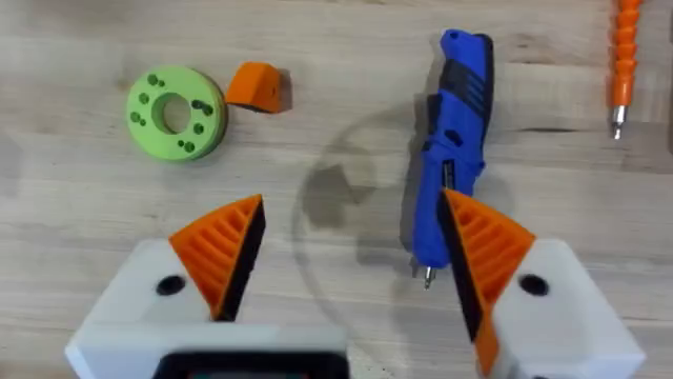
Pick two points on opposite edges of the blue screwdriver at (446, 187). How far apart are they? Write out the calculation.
Actual size ~ 21.6 cm
Opposite edges: (431, 282), (472, 34)
Size in pixels = sqrt((472 - 431)**2 + (282 - 34)**2) = 251 px
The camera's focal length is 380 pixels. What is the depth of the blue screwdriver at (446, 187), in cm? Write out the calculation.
Distance = focal length * actual size / size in pixels = 380 * 21.6 / 251 = 32.7 cm
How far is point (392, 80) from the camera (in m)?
0.355
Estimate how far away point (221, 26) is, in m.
0.359
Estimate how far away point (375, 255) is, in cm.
37.3
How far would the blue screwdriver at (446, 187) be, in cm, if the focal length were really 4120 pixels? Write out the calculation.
Distance = focal length * actual size / size in pixels = 4120 * 21.6 / 251 = 354.5 cm
